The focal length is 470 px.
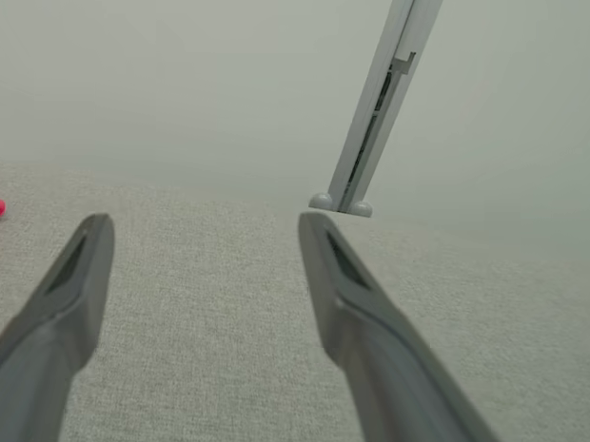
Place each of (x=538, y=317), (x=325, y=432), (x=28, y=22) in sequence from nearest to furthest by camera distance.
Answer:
(x=325, y=432) → (x=538, y=317) → (x=28, y=22)

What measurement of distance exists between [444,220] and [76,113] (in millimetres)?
688

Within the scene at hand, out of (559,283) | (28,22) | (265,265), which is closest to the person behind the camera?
(265,265)

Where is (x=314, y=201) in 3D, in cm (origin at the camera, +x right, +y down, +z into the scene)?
(3.2, -3.5, 82.6)

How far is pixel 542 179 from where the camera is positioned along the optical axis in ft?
2.97

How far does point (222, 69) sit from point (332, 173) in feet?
0.88

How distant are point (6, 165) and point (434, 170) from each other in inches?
27.32

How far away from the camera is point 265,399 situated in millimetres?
249

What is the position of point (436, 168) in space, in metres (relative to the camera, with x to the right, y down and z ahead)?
(0.244, -0.093, 0.867)

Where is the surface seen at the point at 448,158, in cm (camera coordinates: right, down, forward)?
(26.3, -11.1, 85.9)

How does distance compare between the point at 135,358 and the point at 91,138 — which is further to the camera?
the point at 91,138

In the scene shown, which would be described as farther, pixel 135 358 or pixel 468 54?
pixel 468 54

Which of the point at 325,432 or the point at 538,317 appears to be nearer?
the point at 325,432

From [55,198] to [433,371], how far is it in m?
0.38

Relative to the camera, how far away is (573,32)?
2.531ft

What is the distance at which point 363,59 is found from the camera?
2.468 ft

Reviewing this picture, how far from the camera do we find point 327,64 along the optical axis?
74.8cm

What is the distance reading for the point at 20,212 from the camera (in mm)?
336

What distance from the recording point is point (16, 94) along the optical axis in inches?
27.49

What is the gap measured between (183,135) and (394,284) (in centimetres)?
51.2

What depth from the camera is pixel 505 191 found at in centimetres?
90.9

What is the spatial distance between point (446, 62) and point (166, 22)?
0.45 metres

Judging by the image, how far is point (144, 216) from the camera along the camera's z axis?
38.2 centimetres
